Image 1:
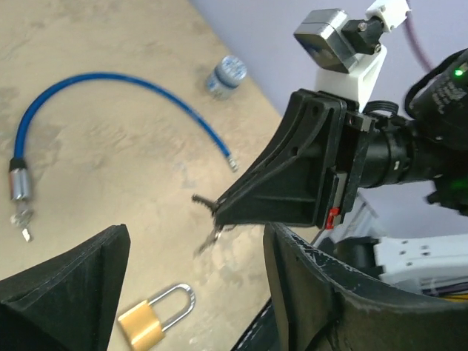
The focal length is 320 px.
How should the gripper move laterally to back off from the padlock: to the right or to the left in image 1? Right.
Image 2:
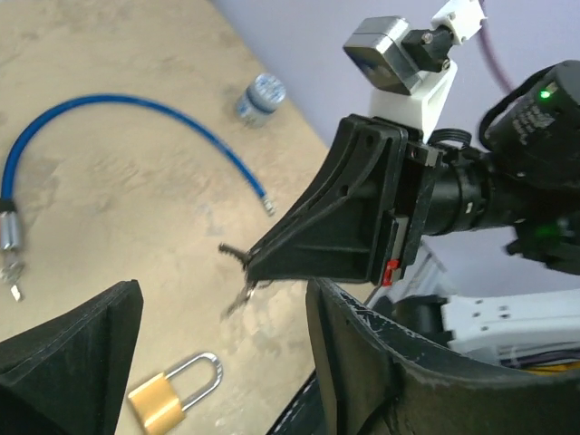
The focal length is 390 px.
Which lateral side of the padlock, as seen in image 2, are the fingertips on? Right.
